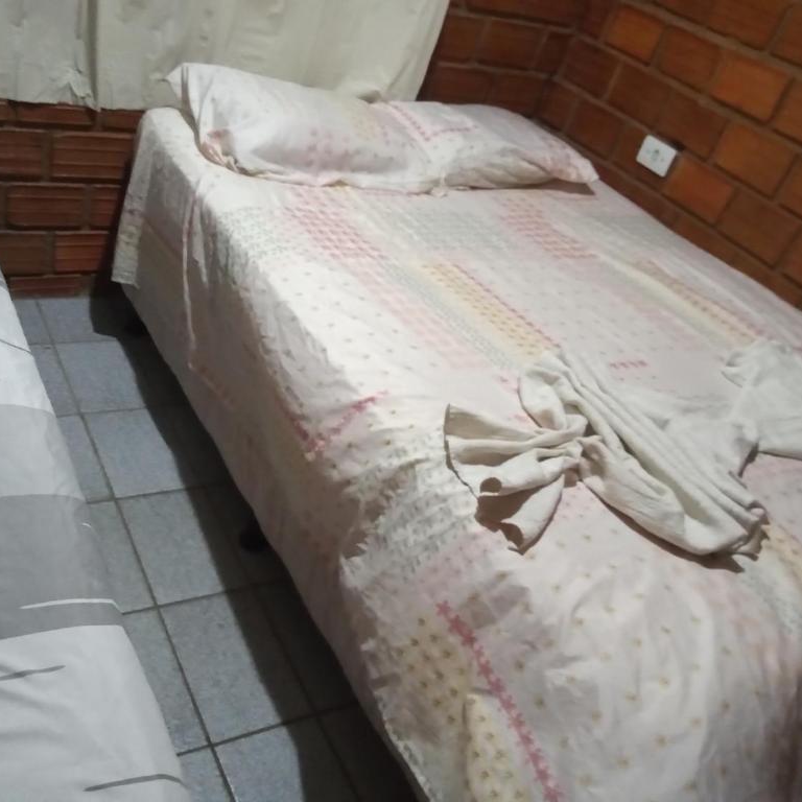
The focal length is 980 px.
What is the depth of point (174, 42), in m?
2.01
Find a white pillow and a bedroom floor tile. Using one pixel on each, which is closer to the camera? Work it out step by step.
White pillow: pixel (298, 131), depth: about 190.7 cm
Bedroom floor tile: pixel (233, 664), depth: about 162.1 cm
Comparison: 162.1 < 190.7
Answer: bedroom floor tile
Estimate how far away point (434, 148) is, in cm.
208.4
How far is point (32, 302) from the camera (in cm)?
223.3
